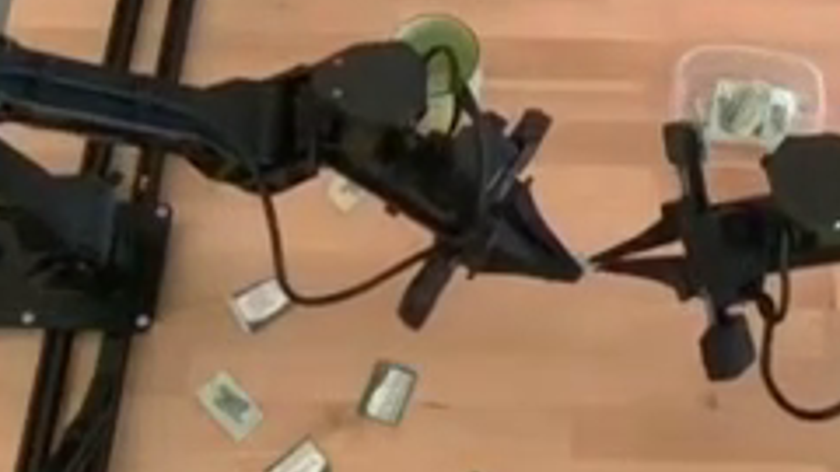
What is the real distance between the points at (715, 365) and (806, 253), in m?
0.101
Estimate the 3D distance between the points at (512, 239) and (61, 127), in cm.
30.7
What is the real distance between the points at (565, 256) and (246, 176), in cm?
23.0
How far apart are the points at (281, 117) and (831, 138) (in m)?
0.374
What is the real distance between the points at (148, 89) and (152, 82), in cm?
0.6
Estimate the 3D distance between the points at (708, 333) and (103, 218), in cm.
51.1
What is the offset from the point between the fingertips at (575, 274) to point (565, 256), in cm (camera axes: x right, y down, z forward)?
-0.8, -1.3, -0.4
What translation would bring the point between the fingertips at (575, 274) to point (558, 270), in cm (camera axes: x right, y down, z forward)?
-1.3, -0.4, -1.0
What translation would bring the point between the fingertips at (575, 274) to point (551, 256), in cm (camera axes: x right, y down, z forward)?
-1.8, -1.4, -0.9
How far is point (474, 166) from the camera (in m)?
0.735
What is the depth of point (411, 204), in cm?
78.8
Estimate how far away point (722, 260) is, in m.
0.723
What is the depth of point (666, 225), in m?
0.790
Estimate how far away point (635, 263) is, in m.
0.814
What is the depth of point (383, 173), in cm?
78.5
